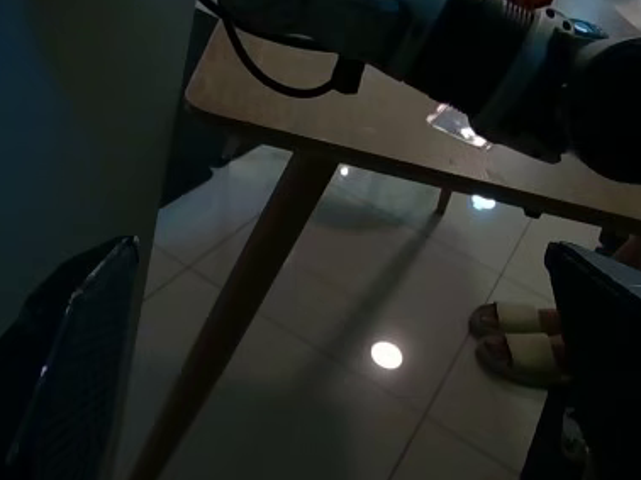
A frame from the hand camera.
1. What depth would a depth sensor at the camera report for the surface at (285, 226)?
~65.7cm
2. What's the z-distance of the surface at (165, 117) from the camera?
~53.4cm
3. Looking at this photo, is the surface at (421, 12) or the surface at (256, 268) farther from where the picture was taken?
The surface at (256, 268)
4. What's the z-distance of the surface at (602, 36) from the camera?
~31.1cm
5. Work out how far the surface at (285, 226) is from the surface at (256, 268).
~6.2cm
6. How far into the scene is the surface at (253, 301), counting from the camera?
~71.9cm
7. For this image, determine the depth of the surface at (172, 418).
~79.9cm
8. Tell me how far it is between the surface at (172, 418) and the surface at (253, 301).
~19.2cm
